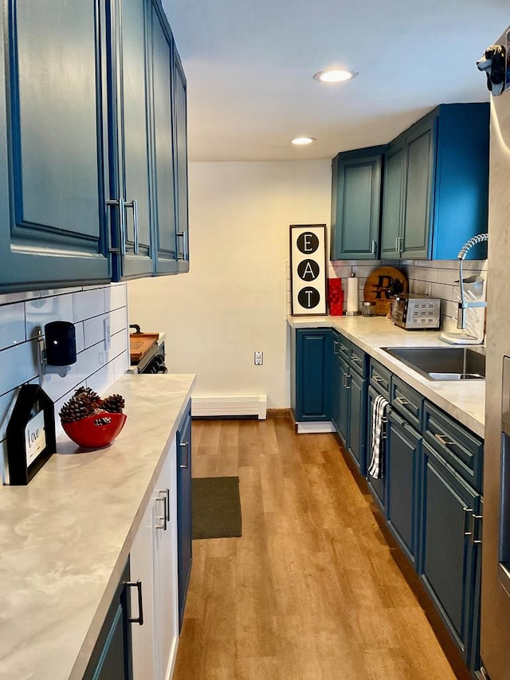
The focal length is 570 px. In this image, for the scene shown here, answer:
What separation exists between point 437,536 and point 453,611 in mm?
259

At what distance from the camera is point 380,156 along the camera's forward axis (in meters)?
4.20

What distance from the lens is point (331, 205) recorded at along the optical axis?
15.8 feet

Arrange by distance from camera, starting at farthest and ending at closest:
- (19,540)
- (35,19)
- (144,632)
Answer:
(144,632), (19,540), (35,19)

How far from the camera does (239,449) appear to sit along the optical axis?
14.1 ft

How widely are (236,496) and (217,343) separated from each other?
1.84 meters

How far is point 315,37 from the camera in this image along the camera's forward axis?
2154 mm

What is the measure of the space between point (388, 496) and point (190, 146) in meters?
2.80

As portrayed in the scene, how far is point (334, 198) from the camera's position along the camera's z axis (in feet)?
15.5

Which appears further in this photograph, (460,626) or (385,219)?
(385,219)

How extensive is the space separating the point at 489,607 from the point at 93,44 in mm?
1621

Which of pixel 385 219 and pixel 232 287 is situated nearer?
pixel 385 219

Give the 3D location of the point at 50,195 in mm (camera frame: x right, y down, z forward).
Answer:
(-318, -225, 880)

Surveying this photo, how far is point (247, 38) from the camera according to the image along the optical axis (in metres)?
2.16

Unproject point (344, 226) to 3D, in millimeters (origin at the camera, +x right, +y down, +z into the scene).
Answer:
(713, -906, 4492)

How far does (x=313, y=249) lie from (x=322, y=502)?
2291 millimetres

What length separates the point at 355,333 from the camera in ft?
12.1

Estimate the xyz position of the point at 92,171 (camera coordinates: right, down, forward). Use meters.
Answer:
(-0.32, -0.34, 1.13)

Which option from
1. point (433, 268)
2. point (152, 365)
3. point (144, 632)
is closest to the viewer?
point (144, 632)

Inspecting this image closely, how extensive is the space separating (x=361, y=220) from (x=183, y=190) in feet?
6.94

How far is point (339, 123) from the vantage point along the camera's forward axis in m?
3.51

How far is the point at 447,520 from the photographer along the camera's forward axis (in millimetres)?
1980
